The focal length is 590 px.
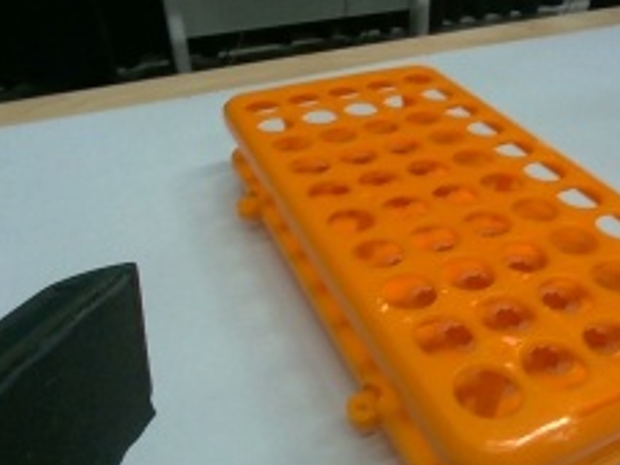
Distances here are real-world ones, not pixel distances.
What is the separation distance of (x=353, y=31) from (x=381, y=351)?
7.648 ft

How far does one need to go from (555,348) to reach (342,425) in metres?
0.080

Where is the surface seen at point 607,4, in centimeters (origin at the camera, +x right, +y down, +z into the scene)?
(76.8, -59.0, 147.9)

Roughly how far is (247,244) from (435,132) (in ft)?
0.348

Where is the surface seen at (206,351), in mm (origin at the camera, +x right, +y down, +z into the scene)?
(-41, 48, 241)

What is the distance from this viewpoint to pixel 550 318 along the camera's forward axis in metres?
0.175

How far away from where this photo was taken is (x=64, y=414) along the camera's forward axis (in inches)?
2.85

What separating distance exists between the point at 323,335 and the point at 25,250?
0.159 meters

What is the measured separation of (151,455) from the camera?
0.668 ft

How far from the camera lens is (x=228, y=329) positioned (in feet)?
0.821

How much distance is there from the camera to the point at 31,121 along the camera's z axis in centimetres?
42.3

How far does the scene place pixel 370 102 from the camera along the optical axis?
0.313 meters

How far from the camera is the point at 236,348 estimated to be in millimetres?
241

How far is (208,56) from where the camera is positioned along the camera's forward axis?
2229 millimetres

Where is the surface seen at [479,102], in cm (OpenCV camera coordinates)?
(8.9, -6.8, 30.5)

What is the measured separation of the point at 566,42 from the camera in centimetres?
51.6

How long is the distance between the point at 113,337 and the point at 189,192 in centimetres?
26.3

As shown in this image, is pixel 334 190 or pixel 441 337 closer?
pixel 441 337

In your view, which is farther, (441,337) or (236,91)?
(236,91)

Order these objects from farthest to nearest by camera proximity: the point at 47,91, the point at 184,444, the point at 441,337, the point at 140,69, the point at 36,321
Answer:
1. the point at 140,69
2. the point at 47,91
3. the point at 184,444
4. the point at 441,337
5. the point at 36,321

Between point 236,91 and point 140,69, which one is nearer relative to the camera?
point 236,91

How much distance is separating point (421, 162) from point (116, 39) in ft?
6.991

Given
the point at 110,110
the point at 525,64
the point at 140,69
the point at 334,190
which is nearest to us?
the point at 334,190
